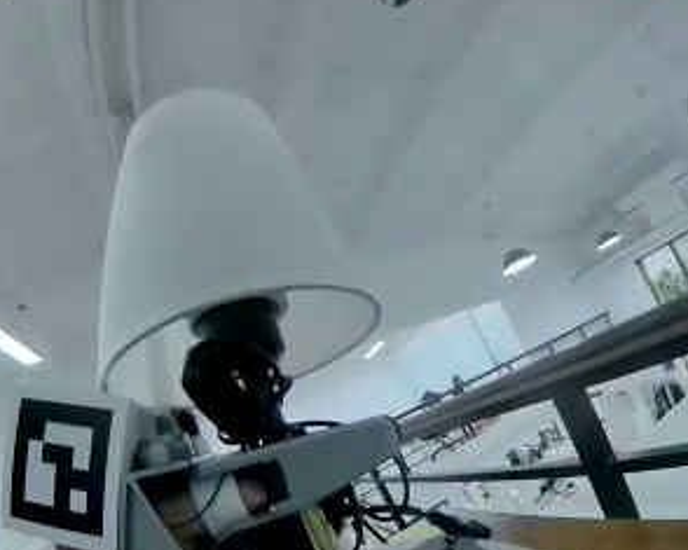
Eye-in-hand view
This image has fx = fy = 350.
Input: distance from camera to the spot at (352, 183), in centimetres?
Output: 413.6 centimetres
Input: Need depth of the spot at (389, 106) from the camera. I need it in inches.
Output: 132.7 inches
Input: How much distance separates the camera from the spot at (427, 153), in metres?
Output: 3.980 metres
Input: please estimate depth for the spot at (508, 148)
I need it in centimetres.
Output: 410.4 centimetres
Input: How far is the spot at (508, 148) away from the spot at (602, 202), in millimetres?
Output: 2685 millimetres
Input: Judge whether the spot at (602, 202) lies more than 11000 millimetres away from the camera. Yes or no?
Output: no
